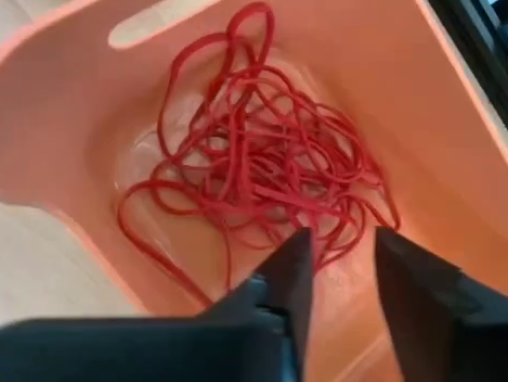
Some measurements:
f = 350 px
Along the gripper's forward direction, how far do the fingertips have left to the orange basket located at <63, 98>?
about 1.9 cm
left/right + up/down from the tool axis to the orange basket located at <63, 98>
left 8.9 cm, up 4.2 cm
